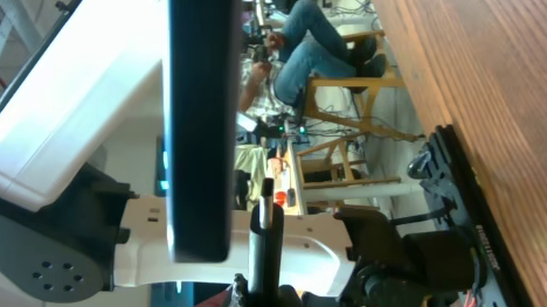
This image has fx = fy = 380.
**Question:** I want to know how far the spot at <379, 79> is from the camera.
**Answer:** 195cm.

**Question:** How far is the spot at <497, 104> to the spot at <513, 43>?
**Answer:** 6cm.

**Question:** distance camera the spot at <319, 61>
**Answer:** 176cm.

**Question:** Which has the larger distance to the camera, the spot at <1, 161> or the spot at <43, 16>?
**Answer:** The spot at <43, 16>.

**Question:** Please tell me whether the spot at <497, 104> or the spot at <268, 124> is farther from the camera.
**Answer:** The spot at <268, 124>.

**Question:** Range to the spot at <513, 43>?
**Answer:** 35cm.

